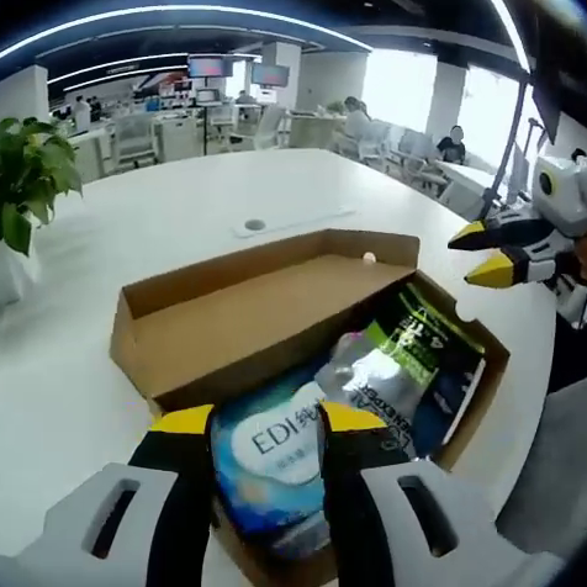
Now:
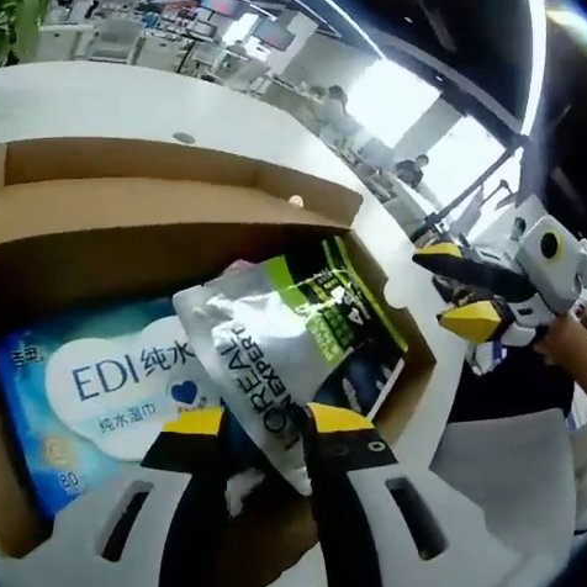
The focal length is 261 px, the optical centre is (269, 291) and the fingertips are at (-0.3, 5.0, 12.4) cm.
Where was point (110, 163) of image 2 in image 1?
[213, 281]
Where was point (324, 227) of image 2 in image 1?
[398, 281]
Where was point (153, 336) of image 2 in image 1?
[300, 400]
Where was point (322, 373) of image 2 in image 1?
[418, 393]
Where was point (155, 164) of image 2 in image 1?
[248, 267]
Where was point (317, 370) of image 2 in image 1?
[415, 393]
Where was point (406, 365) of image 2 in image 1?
[487, 364]
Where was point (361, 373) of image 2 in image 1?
[449, 383]
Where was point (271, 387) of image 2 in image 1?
[386, 412]
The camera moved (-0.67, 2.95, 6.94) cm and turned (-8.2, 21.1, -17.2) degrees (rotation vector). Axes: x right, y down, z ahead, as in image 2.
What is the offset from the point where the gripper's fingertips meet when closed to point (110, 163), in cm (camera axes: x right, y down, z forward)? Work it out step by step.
Same point in image 1: (213, 281)
Lens distortion: too large to triangulate
Depth ≈ 18.7 cm
Right of the camera ≈ -14.7 cm
Down from the camera ≈ -11.8 cm
Offset = (right, down, depth) - fingertips = (-14.7, -11.8, 18.7) - (-0.3, 5.0, 12.4) = (-14.4, -16.8, 6.3) cm
Between the fingers? no
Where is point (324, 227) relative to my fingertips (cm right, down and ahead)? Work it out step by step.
Same point in image 1: (398, 281)
Lens distortion: too large to triangulate
Depth ≈ 20.9 cm
Right of the camera ≈ 4.6 cm
Down from the camera ≈ -5.3 cm
Offset = (right, down, depth) - fingertips = (4.6, -5.3, 20.9) - (-0.3, 5.0, 12.4) = (4.9, -10.3, 8.5) cm
Between the fingers? no
